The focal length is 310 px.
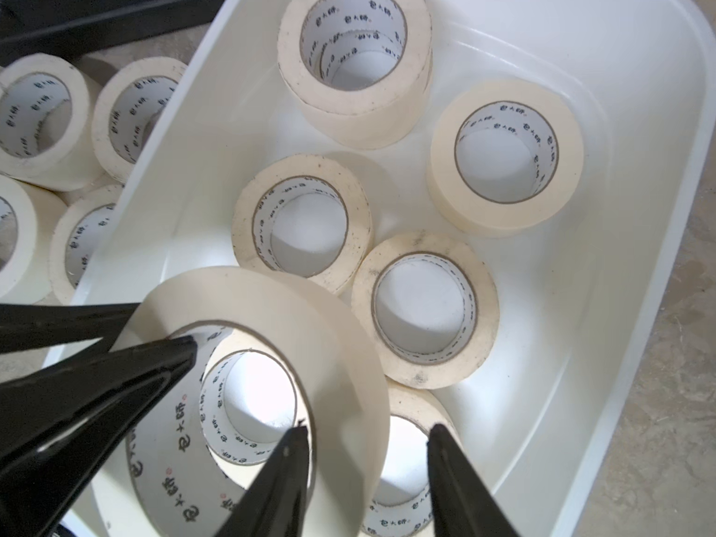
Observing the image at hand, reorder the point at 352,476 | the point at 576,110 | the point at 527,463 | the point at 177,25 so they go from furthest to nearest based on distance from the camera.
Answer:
the point at 177,25, the point at 576,110, the point at 527,463, the point at 352,476

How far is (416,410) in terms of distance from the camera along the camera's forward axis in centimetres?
23.0

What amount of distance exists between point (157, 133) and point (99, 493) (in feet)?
0.645

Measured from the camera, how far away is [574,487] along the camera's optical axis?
169 millimetres

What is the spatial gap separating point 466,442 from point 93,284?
29.8 centimetres

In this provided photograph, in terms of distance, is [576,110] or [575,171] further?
[576,110]

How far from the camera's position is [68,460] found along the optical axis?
4.23 inches

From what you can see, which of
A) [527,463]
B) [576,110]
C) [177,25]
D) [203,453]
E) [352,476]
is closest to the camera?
[352,476]

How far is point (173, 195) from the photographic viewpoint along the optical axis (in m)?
0.243

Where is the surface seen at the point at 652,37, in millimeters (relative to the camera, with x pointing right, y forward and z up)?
(203, 210, 148)

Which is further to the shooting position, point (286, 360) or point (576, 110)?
point (576, 110)

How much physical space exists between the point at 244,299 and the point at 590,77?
12.57 inches

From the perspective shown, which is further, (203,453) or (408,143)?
(408,143)

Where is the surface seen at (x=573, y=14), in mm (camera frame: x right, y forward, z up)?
(164, 233, 180)

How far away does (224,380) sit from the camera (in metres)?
0.280

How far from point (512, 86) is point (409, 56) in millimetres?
92

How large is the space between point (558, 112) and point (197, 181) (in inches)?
11.59

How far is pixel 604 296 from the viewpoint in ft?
0.680

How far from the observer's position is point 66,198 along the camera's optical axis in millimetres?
327

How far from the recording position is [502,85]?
252 millimetres

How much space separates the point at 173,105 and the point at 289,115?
0.348ft

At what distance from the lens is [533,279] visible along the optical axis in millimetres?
265

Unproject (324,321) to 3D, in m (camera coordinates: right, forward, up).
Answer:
(-0.011, 0.107, -0.017)
